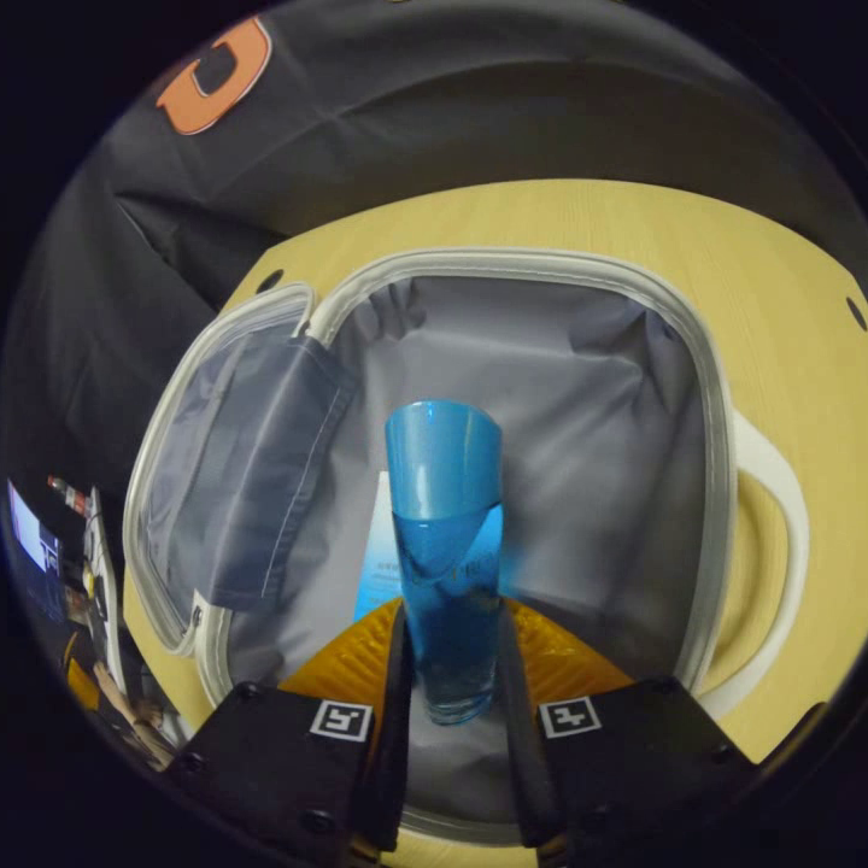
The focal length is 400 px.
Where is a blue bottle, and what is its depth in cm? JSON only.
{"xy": [443, 432], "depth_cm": 11.8}
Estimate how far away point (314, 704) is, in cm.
7.3
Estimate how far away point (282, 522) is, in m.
0.214
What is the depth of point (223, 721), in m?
0.060
